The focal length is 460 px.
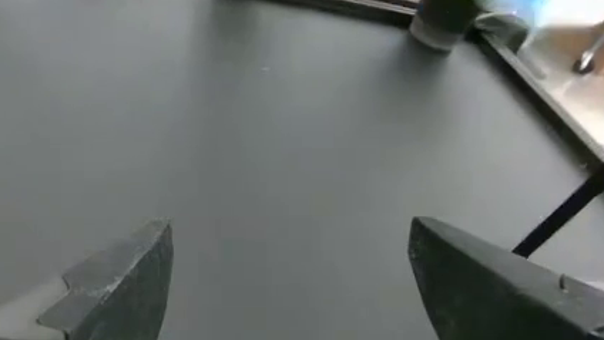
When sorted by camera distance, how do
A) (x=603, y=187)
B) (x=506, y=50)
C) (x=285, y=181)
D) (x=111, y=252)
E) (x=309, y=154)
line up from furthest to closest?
(x=506, y=50) → (x=309, y=154) → (x=285, y=181) → (x=603, y=187) → (x=111, y=252)

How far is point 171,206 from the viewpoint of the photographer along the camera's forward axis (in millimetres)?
309

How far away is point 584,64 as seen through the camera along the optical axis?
10.955 ft

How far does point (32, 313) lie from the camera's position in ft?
0.193

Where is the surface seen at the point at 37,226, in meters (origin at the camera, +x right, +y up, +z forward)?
(-0.161, -0.035, 0.265)

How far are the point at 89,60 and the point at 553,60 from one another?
11.716 ft

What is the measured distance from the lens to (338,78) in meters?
0.508

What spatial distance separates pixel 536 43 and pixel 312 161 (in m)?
3.663

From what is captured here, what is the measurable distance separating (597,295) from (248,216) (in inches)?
10.46

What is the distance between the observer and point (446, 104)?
540mm

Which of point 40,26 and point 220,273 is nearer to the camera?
point 220,273

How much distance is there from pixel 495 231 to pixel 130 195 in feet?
0.960

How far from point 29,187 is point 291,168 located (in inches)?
7.66

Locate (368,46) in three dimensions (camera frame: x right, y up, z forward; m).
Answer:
(0.082, 0.157, 0.593)

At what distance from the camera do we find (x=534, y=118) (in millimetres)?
579

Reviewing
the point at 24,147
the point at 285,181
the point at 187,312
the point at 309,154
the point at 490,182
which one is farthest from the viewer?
the point at 490,182

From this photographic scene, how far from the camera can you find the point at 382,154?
43.1cm

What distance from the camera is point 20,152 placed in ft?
0.982

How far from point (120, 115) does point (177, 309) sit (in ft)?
0.577

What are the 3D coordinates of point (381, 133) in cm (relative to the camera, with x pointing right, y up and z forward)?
(7.4, 3.6, 45.6)

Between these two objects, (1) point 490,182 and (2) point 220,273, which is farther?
(1) point 490,182

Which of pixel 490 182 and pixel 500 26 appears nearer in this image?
pixel 490 182

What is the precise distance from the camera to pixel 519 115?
0.573 meters
